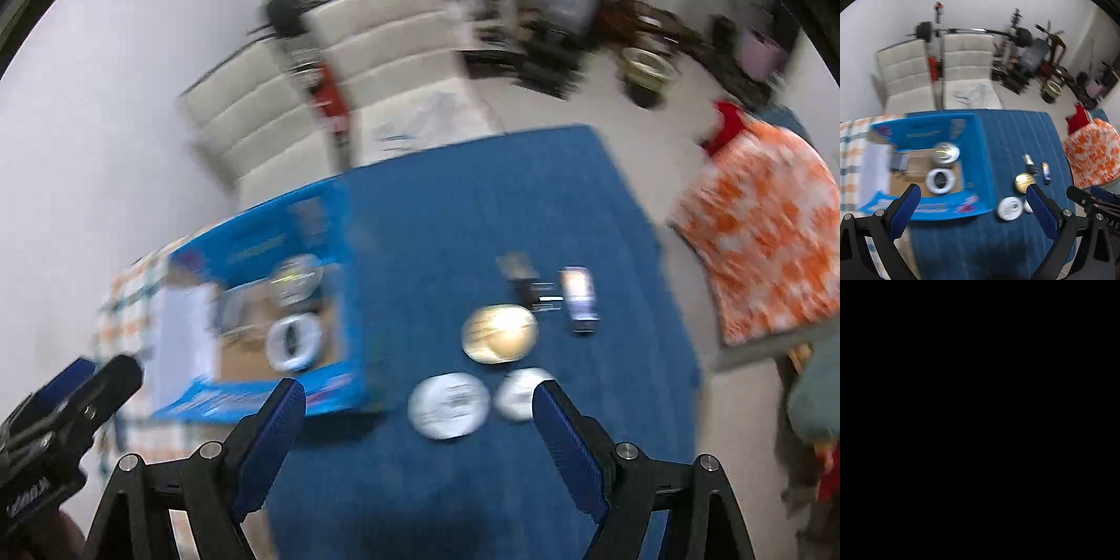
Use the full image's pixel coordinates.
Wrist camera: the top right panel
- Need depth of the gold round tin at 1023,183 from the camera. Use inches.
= 14.8
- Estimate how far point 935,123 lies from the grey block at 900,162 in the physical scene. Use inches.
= 6.3
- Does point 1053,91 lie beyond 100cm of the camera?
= yep
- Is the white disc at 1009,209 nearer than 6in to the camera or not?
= nope
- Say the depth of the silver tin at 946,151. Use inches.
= 13.6
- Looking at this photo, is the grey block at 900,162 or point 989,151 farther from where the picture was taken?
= point 989,151
